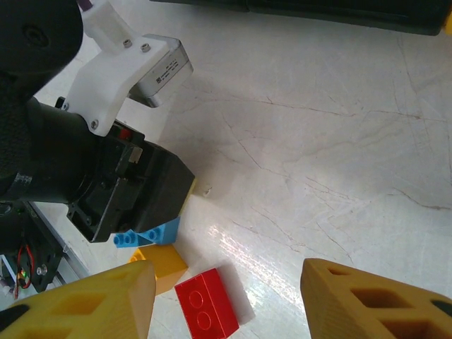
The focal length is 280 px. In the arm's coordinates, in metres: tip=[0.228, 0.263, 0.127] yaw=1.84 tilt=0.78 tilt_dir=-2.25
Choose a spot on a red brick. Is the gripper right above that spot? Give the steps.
Red brick: pixel (207, 305)
Where the gripper would land: (311, 241)
Gap right in the image ≈ -0.074 m
Gap up in the image ≈ -0.048 m
Image right, in the arm's axes = (cos(yaw), sin(yaw)) = (cos(1.84), sin(1.84)) = (-0.266, 0.964)
Image up, in the arm's axes = (-sin(yaw), cos(yaw)) = (-0.964, -0.266)
Move = gap right × image right + gap up × image up = -0.074 × (-0.266, 0.964) + (-0.048) × (-0.964, -0.266) = (0.066, -0.059) m
New position = tip + move = (0.228, 0.263) + (0.066, -0.059) = (0.294, 0.204) m
Distance to move = √(0.066² + (-0.059)²) = 0.089 m
Lined up (within 0.02 m)? 0.089 ≥ 0.02, so no
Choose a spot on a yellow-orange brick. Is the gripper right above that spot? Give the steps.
Yellow-orange brick: pixel (159, 265)
Where the gripper would land: (311, 241)
Gap right in the image ≈ -0.117 m
Gap up in the image ≈ -0.022 m
Image right, in the arm's axes = (cos(yaw), sin(yaw)) = (cos(1.84), sin(1.84)) = (-0.266, 0.964)
Image up, in the arm's axes = (-sin(yaw), cos(yaw)) = (-0.964, -0.266)
Move = gap right × image right + gap up × image up = -0.117 × (-0.266, 0.964) + (-0.022) × (-0.964, -0.266) = (0.052, -0.107) m
New position = tip + move = (0.228, 0.263) + (0.052, -0.107) = (0.280, 0.156) m
Distance to move = √(0.052² + (-0.107)²) = 0.119 m
Lined up (within 0.02 m)? 0.119 ≥ 0.02, so no
